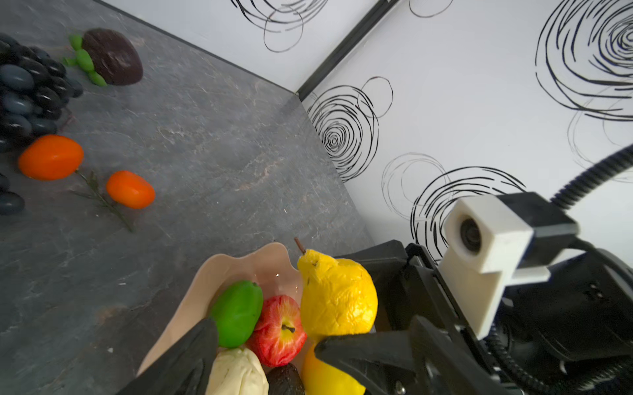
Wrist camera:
Question: How far does the camera sit from the spot at pixel <305, 317> (centimetres)? Answer in JSON.
Answer: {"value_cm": 14.3}

Question: does the camera sit more than 40 cm from the spot at pixel <319, 33>
Answer in JSON.
Answer: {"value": true}

Question: From this vantage point, how far off is the spot at pixel <520, 141> (centimetres)? Answer in JSON.
Answer: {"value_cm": 55.8}

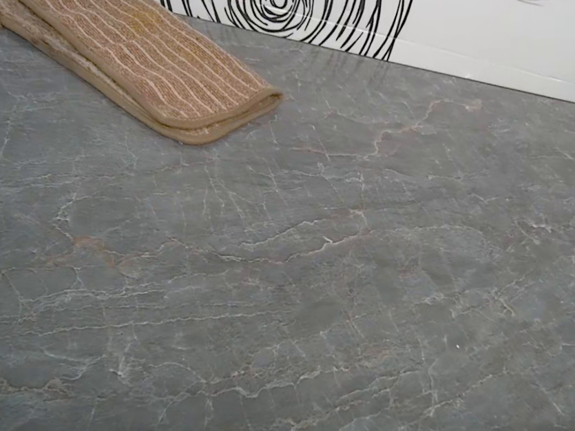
Question: How far does the camera sit from the spot at pixel <478, 40> (centimetres)? Answer in JSON.
Answer: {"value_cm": 55.9}

Question: does the camera sit more than 60 cm from the spot at pixel <10, 164>
Answer in JSON.
Answer: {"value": false}

Question: From this vantage point, how far off is the spot at pixel <169, 237> (centimetres)? Answer in JSON.
Answer: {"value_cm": 29.3}

